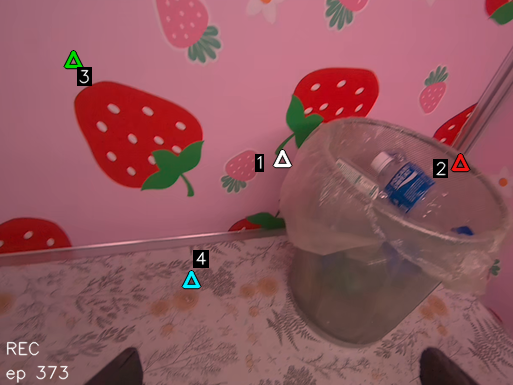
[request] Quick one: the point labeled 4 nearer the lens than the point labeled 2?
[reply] Nope.
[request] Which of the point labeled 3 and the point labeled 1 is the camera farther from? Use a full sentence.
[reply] Out of the point labeled 3 and the point labeled 1, the one further from the camera is the point labeled 1.
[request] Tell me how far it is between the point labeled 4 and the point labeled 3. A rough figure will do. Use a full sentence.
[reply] The distance separating the point labeled 4 and the point labeled 3 is roughly 349 mm.
